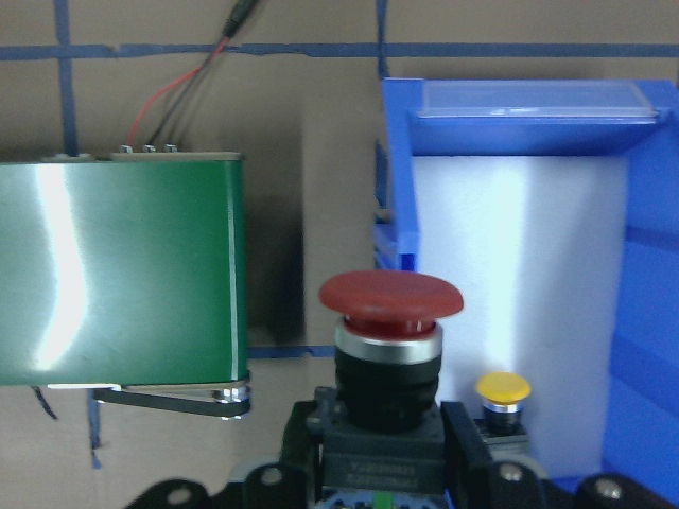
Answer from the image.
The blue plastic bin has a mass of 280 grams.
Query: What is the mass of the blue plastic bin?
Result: 280 grams.
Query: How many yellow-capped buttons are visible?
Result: One yellow-capped button.
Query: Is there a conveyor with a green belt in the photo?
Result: Yes, a conveyor with a green belt is visible on the left.
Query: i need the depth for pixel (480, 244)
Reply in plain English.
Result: 0.370 m, roughly.
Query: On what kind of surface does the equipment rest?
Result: It rests on a plain brown surface marked with strips of blue tape.
